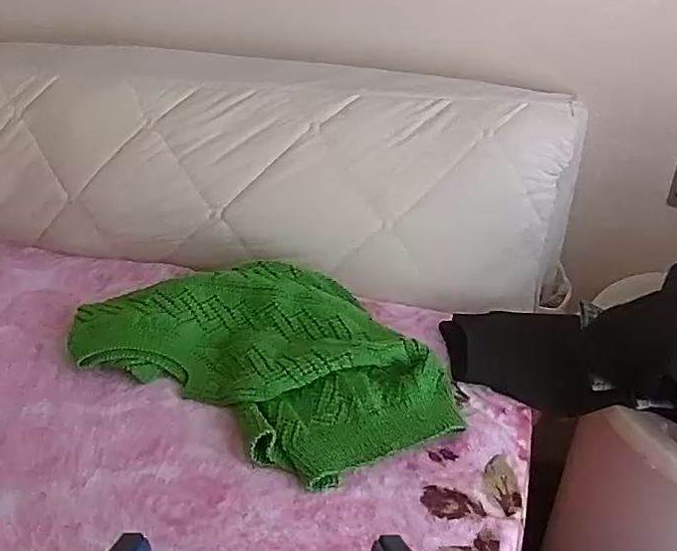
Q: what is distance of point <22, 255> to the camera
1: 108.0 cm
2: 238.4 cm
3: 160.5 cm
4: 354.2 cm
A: 1: 108.0 cm
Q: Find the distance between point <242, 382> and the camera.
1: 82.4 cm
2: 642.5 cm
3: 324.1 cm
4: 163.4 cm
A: 1: 82.4 cm
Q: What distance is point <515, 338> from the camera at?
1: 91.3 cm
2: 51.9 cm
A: 1: 91.3 cm
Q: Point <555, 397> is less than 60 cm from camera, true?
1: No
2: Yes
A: 1: No
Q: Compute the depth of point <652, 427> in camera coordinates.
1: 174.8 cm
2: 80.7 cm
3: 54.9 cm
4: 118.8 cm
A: 2: 80.7 cm
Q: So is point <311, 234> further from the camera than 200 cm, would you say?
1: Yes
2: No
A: 2: No
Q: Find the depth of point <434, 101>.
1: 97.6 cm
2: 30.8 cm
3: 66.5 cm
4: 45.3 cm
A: 1: 97.6 cm
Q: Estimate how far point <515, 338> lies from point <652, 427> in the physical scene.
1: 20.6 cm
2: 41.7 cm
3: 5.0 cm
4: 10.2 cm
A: 1: 20.6 cm
